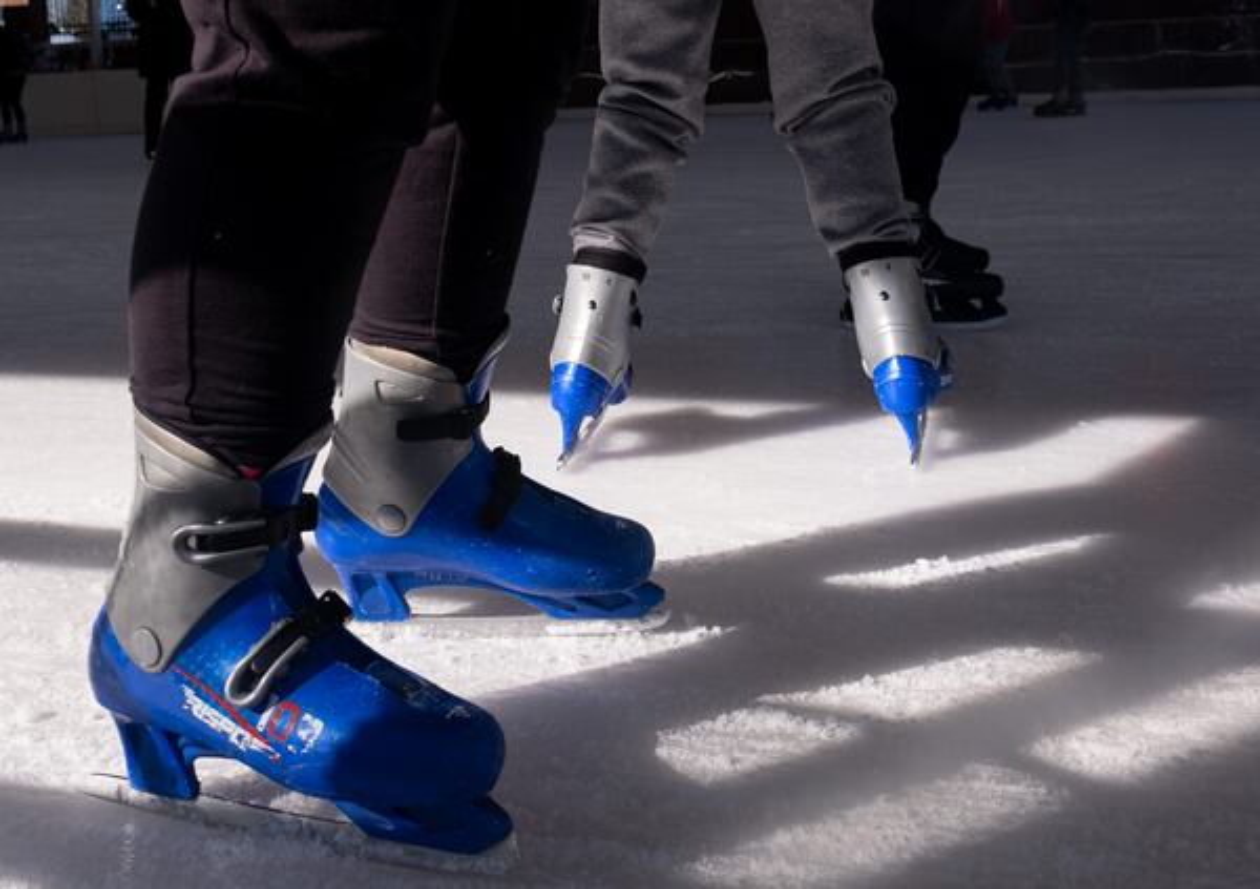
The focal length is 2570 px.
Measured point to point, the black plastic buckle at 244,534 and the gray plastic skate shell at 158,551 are 0.2 feet apart.
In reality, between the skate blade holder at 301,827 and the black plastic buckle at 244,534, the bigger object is the skate blade holder.
